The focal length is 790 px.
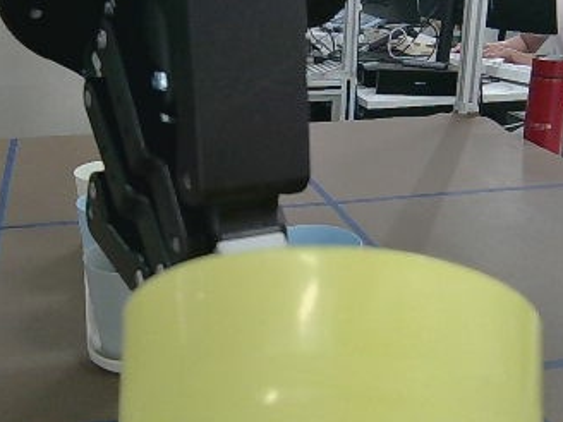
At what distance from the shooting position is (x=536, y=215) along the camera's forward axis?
3.139 ft

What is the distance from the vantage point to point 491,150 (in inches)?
48.07

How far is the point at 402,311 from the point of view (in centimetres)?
12.4

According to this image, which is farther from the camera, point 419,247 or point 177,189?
point 419,247

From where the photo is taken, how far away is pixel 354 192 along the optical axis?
1031mm

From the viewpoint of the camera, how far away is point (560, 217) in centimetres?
95.8

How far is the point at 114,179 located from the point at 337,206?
73.0 centimetres

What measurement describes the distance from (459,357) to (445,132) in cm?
122.6

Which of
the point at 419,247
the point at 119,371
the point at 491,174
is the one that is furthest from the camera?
the point at 491,174

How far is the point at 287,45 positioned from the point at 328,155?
0.998m

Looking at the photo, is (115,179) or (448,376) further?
(115,179)

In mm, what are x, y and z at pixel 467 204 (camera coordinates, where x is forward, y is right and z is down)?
(994, 232, -8)

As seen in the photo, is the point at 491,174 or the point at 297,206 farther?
the point at 491,174

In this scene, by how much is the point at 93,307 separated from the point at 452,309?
0.536m

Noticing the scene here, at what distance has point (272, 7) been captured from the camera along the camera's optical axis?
19.5 cm

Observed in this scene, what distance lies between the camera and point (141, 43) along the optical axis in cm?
22.5

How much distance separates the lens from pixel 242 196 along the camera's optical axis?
199mm

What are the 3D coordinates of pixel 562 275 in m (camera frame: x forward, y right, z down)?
(0.800, 0.281, 0.064)

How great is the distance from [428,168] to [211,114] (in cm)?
96.7

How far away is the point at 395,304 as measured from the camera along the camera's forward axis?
0.124 metres

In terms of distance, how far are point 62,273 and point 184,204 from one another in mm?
617

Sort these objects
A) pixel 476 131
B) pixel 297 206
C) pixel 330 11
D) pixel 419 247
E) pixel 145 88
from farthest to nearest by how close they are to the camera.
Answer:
pixel 476 131 > pixel 297 206 > pixel 419 247 > pixel 330 11 > pixel 145 88

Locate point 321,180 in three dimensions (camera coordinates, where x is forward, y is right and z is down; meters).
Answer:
(1.076, 0.055, -0.041)
